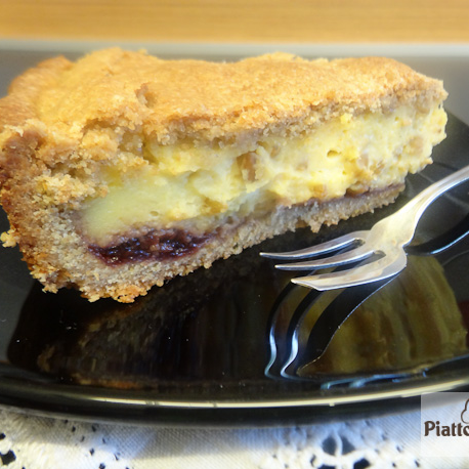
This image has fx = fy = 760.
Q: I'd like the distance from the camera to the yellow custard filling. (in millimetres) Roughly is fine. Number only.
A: 192
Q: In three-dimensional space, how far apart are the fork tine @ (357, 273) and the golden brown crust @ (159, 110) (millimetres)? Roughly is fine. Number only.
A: 61
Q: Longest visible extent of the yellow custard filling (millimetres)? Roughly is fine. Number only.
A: 94
